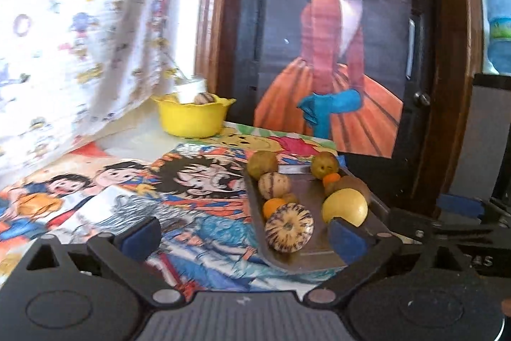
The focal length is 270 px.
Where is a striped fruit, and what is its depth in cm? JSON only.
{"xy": [288, 230], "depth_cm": 25.9}
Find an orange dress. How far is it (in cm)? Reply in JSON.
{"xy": [367, 131], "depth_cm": 98.9}
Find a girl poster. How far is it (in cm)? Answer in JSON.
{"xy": [340, 12], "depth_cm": 86.7}
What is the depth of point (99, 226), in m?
0.273
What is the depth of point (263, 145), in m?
0.692
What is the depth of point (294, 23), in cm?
90.9
